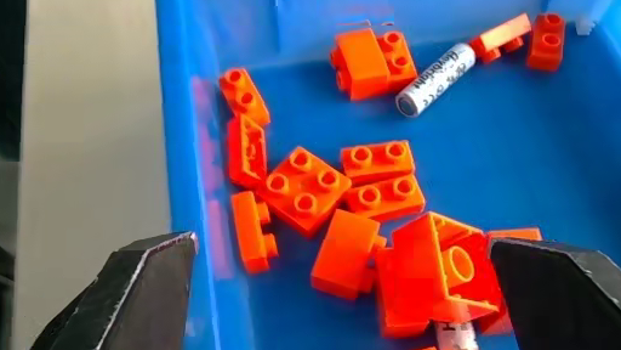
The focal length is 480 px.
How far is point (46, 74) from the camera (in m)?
0.246
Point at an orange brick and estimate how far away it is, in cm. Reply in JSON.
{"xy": [305, 190], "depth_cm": 19.8}
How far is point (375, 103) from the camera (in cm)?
22.9
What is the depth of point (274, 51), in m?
0.231
